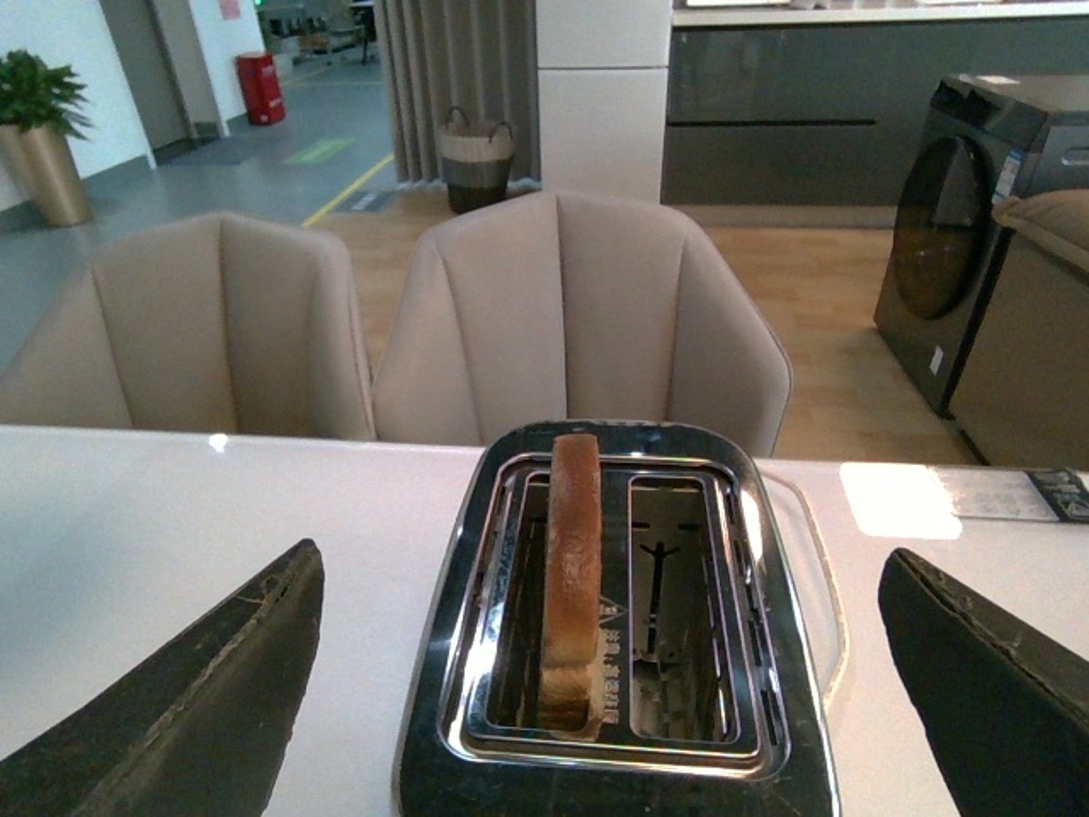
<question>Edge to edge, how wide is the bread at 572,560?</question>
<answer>~20 millimetres.</answer>
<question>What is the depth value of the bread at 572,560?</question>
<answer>~245 millimetres.</answer>
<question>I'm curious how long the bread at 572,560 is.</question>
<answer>~115 millimetres.</answer>
